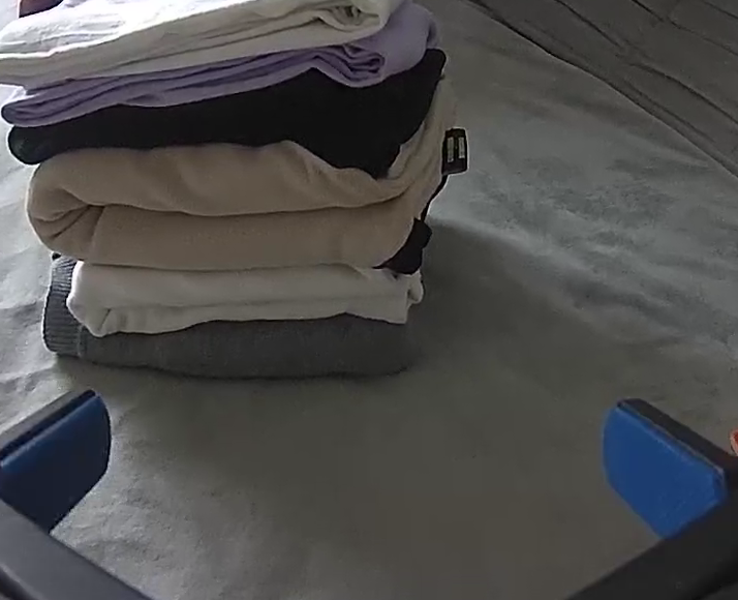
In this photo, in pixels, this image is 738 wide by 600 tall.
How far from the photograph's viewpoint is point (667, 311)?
0.40 m

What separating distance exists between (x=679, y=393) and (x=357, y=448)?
160 millimetres

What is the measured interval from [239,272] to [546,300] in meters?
0.17

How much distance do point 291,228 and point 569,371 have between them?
159 millimetres

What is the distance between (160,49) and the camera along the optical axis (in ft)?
0.93

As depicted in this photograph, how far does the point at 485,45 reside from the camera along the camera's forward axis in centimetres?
65.8

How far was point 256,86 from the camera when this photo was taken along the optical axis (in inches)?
11.42

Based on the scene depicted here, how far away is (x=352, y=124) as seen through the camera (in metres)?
0.29

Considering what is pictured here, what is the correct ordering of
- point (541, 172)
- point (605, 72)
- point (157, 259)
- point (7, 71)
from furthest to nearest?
1. point (605, 72)
2. point (541, 172)
3. point (157, 259)
4. point (7, 71)

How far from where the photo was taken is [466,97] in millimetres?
589

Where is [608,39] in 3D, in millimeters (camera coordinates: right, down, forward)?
(200, -212, 591)

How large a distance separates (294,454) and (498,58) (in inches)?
16.43

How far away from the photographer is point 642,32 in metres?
0.57

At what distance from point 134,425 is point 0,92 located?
45.7cm

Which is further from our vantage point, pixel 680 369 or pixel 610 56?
pixel 610 56

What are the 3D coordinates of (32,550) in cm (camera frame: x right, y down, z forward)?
(-3.3, 2.6, 6.8)

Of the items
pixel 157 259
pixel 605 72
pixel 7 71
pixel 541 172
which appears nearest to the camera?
pixel 7 71

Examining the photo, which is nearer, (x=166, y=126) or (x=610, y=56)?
(x=166, y=126)

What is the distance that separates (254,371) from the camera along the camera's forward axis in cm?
38.5

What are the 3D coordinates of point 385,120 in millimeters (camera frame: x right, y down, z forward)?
(6, -71, 298)

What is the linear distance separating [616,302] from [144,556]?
27.5 centimetres

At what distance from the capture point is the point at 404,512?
0.33 metres

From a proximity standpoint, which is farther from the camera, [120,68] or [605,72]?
[605,72]
